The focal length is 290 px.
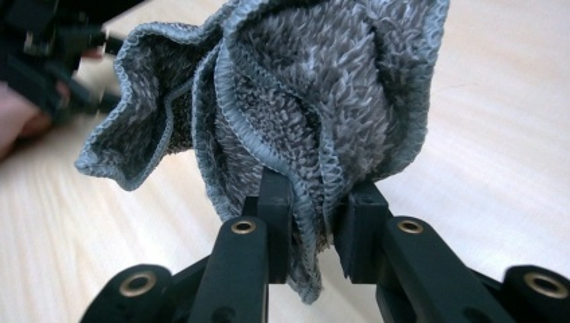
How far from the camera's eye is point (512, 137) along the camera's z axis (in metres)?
0.20

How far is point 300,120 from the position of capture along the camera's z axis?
8.3 centimetres

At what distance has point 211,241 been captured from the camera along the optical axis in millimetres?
194

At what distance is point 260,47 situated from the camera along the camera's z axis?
78 millimetres

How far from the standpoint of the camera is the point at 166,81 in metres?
0.11

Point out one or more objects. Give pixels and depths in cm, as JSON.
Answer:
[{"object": "grey towel", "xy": [303, 94], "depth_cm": 8.0}]

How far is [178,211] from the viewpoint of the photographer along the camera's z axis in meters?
0.21

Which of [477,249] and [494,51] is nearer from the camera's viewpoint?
[477,249]

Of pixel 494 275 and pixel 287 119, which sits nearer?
pixel 287 119

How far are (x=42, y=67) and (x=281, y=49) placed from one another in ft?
0.80

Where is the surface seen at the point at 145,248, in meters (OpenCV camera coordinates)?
(-0.096, 0.060, 0.201)

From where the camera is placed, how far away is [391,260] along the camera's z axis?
2.68 inches

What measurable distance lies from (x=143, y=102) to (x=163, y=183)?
146 mm

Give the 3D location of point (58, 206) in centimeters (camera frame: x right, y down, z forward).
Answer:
(-18.5, 3.6, 23.8)

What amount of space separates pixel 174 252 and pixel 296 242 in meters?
0.13

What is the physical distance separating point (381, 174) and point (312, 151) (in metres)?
0.03

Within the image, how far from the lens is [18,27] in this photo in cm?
21.0
